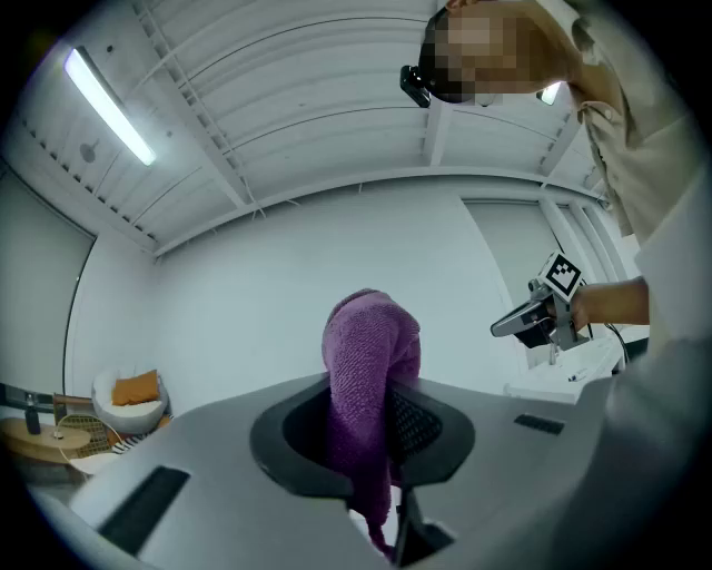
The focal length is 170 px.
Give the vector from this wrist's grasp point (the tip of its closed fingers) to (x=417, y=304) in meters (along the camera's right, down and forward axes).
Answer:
(0.389, 0.071, 0.928)

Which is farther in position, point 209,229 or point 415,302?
point 209,229

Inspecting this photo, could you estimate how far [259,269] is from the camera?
48.81 inches

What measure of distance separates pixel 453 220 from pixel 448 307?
720 mm

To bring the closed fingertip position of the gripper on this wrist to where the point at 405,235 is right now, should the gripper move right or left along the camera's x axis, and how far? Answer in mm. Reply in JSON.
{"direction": "right", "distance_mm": 361}

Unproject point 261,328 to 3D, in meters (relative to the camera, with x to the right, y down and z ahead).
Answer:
(-0.677, 0.317, 1.102)

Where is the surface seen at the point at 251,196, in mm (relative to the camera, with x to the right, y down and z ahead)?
(-965, -826, 1313)

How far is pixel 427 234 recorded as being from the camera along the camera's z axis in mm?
1184

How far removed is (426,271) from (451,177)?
42.61 inches

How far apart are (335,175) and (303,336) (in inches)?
51.79

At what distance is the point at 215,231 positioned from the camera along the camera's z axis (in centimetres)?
141.8

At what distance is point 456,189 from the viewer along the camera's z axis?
1301 mm

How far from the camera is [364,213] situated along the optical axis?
4.213ft

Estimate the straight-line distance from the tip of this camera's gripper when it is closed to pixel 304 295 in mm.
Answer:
1103

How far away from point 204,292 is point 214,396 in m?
0.908

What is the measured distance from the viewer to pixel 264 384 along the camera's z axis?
989 mm

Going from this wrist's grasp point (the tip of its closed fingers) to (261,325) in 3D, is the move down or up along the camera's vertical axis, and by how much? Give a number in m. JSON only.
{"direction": "down", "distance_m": 0.241}

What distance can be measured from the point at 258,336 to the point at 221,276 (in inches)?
26.59

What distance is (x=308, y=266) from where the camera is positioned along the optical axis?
1.208 meters

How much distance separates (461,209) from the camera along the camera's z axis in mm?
1234

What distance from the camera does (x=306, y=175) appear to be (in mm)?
1328

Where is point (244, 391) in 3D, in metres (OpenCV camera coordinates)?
(-0.816, 0.778, 0.976)

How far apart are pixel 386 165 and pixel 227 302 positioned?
1.766 meters

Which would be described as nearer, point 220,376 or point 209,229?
point 220,376
